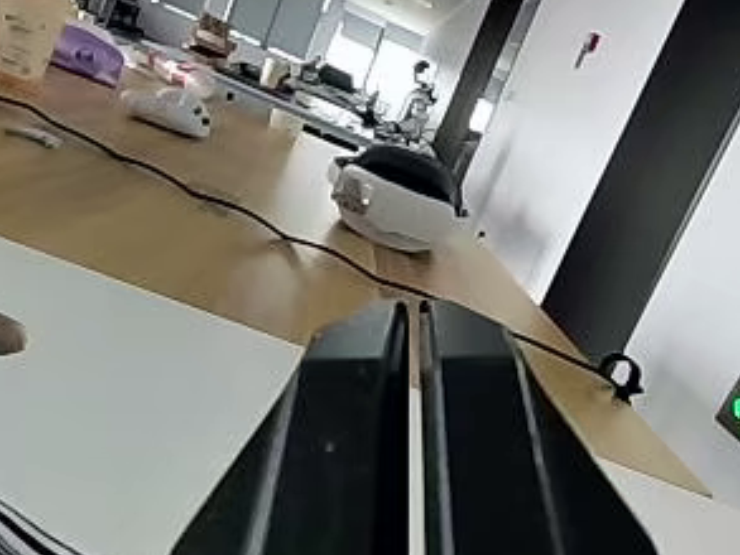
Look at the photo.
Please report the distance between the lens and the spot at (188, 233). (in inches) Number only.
24.6

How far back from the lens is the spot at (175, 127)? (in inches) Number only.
41.5

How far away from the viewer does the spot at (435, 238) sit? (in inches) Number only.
36.2

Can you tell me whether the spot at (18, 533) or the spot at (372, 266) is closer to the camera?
spot at (18, 533)

